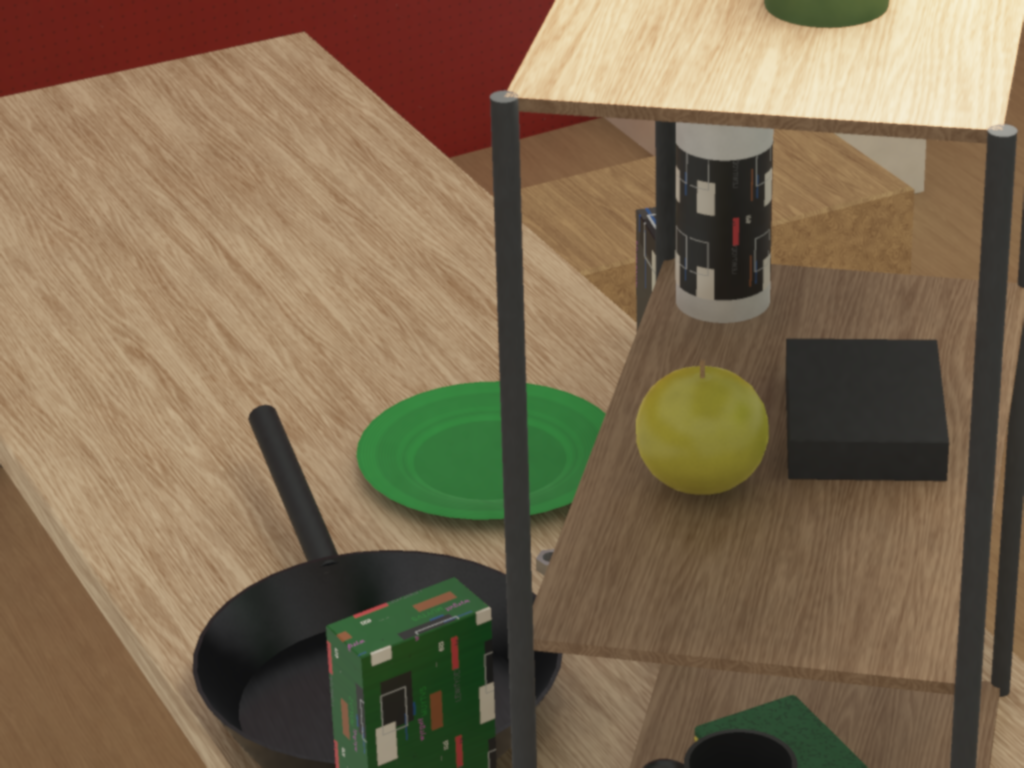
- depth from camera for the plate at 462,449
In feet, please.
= 7.2
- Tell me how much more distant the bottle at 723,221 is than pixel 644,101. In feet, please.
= 1.3
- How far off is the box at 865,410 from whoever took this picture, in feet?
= 5.3
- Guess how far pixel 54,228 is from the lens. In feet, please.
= 8.4
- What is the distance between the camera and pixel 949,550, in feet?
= 5.0
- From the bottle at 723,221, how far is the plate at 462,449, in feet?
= 1.8
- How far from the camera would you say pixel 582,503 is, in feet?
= 5.2
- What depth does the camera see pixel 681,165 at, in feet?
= 5.6
